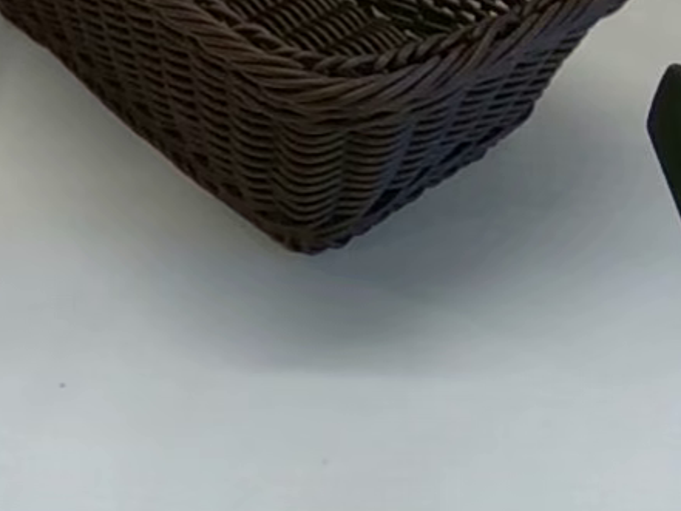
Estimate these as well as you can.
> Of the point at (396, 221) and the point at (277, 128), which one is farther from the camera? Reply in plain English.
The point at (396, 221), it's more distant.
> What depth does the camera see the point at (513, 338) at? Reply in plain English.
Roughly 42.4 cm.
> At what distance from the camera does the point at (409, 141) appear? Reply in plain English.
39.5 cm, roughly.
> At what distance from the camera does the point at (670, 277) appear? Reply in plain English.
It's 47.1 cm away.
